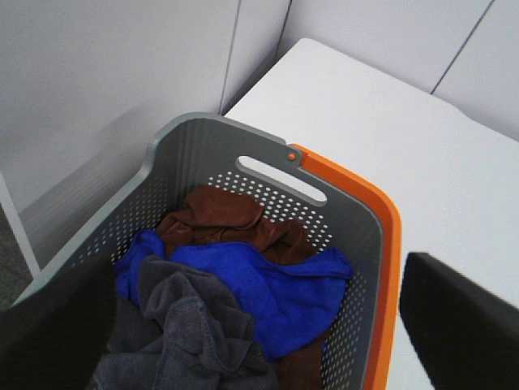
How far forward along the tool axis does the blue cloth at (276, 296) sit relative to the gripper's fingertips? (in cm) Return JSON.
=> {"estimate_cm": 28.7}
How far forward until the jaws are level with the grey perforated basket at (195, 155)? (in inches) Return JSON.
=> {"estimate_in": 14.0}
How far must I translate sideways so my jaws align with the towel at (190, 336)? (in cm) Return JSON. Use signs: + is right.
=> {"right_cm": -5.5}
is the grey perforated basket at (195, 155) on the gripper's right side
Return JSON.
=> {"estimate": false}
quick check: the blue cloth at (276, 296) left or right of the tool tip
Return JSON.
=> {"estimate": "right"}
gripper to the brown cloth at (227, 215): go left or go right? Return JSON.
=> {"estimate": "left"}
